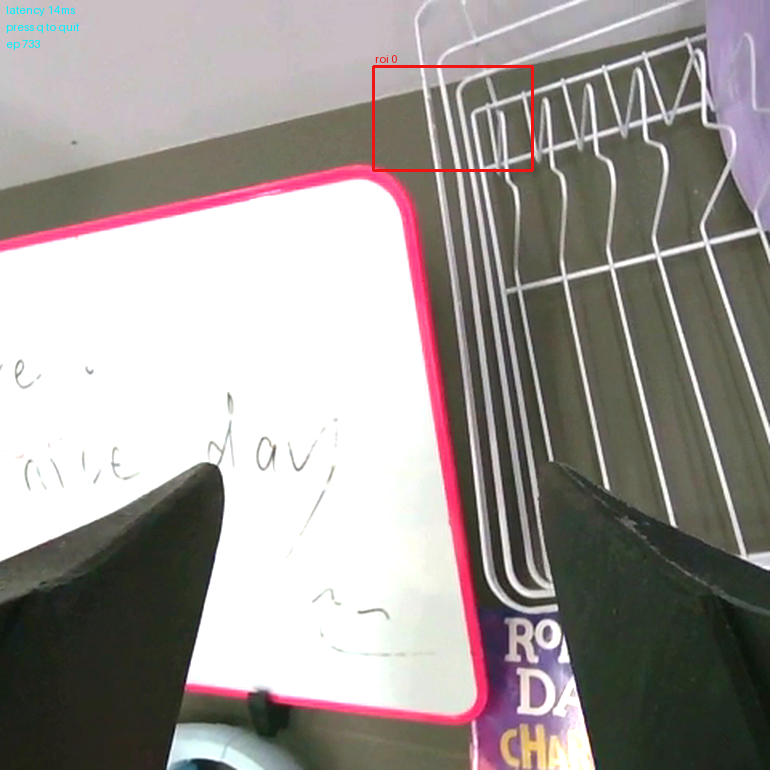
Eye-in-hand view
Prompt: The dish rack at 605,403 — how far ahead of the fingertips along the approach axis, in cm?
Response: 16.6

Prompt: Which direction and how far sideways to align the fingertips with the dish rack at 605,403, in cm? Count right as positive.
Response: +13.6

